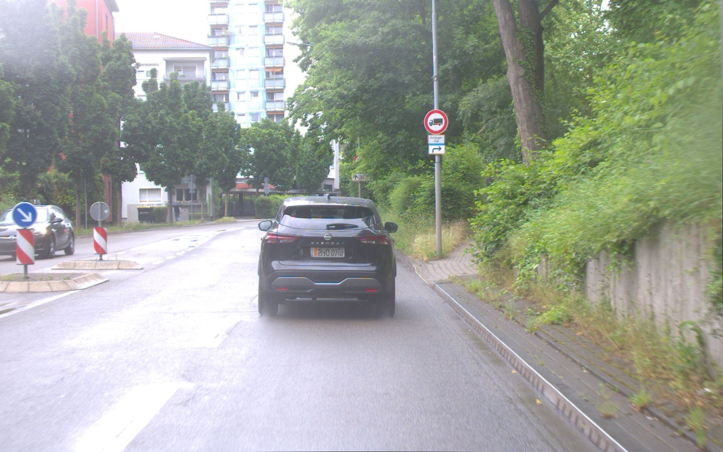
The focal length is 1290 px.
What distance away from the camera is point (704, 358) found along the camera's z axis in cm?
920

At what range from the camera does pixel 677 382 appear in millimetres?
9388

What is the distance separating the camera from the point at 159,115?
250 feet

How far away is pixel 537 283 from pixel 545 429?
27.6 feet

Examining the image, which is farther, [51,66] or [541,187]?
[51,66]

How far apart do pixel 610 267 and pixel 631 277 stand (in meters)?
1.25

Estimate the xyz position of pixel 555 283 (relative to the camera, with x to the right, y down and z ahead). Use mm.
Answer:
(2471, 766, 16181)

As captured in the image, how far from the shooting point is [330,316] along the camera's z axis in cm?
1628

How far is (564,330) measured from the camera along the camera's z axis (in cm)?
1319

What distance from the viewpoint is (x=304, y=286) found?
16.0 metres

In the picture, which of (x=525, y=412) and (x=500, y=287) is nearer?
(x=525, y=412)

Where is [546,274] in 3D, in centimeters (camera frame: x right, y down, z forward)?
(247, 68, 1696)

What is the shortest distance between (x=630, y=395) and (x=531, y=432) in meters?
1.06

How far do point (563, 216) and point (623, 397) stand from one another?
6968 mm

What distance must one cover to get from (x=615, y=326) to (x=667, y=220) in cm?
198

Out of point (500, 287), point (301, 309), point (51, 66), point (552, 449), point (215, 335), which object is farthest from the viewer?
point (51, 66)

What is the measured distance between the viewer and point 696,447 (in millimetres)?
7405

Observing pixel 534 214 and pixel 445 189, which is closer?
pixel 534 214

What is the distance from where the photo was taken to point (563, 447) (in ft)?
26.7

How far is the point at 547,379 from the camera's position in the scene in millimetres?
10736

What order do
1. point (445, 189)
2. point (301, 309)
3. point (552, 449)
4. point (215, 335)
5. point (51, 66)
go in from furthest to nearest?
point (51, 66), point (445, 189), point (301, 309), point (215, 335), point (552, 449)

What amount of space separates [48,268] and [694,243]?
1664 cm

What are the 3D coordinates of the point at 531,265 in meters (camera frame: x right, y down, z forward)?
(2.40, 0.61, 17.92)
